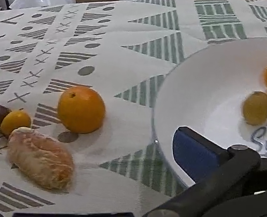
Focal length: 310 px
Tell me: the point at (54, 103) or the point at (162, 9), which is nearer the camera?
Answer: Measured from the camera, the closer of the point at (54, 103) and the point at (162, 9) is the point at (54, 103).
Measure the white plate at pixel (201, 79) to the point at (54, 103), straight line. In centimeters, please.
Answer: Taking depth into account, the white plate at pixel (201, 79) and the point at (54, 103) are 14.1 cm apart.
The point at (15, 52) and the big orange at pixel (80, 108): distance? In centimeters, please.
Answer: The real-world distance between the point at (15, 52) and the big orange at pixel (80, 108) is approximately 19.5 cm.
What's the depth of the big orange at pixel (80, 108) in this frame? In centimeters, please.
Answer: Relative to the camera, the big orange at pixel (80, 108) sits at a depth of 25.2 cm.
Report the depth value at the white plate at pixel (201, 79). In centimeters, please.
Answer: From the lens, the white plate at pixel (201, 79) is about 26.8 cm away.
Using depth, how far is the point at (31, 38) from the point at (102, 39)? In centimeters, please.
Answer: A straight line from the point at (31, 38) to the point at (102, 39) would be 11.7 cm long.
